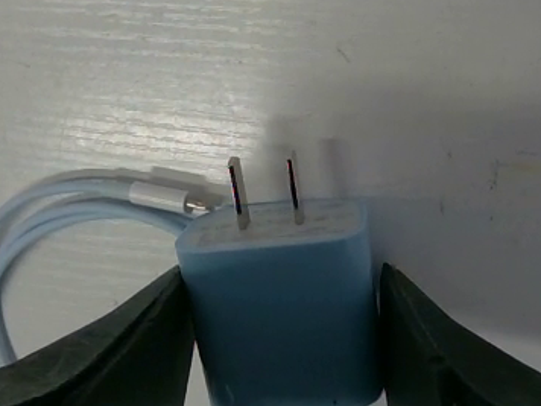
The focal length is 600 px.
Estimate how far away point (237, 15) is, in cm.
13.0
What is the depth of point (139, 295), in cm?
11.9
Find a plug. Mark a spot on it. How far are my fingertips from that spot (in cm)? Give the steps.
Where the fingertips would meet: pixel (286, 279), depth ≈ 14.9 cm
Plug: pixel (277, 275), depth ≈ 12.1 cm
Ahead = object depth - fingertip depth = 12.1 - 14.9 = -2.8 cm
Right of the fingertips ≈ -0.1 cm
Down from the fingertips ≈ -0.4 cm
Total distance = √(ahead² + right² + down²) = √((-2.8)² + (-0.1)² + (-0.4)²) = 2.8 cm
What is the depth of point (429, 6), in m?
0.121
